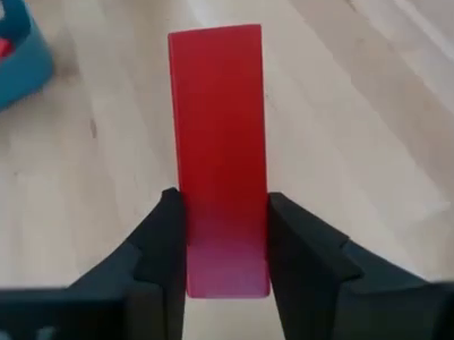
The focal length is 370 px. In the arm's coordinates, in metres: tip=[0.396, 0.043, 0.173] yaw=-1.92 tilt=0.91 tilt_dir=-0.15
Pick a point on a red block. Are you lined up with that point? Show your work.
Red block: at (217, 152)
Going straight down, the gripper lands at: (221, 212)
Error right in the picture ≈ 0.002 m
Error up in the picture ≈ 0.009 m
Picture right, in the arm's axes = (cos(yaw), sin(yaw)) = (cos(-1.92), sin(-1.92)) = (-0.342, -0.940)
Picture up, in the arm's axes = (-sin(yaw), cos(yaw)) = (0.940, -0.342)
Move = error right * picture right + error up * picture up = 0.002 * (-0.342, -0.940) + 0.009 * (0.940, -0.342) = (0.008, -0.005) m
Target = tip + move = (0.396, 0.043) + (0.008, -0.005) = (0.404, 0.038) m
Distance to move = sqrt(0.008^2 + (-0.005)^2) = 0.009 m
Lined up (within 0.02 m)? 0.009 < 0.02, so yes
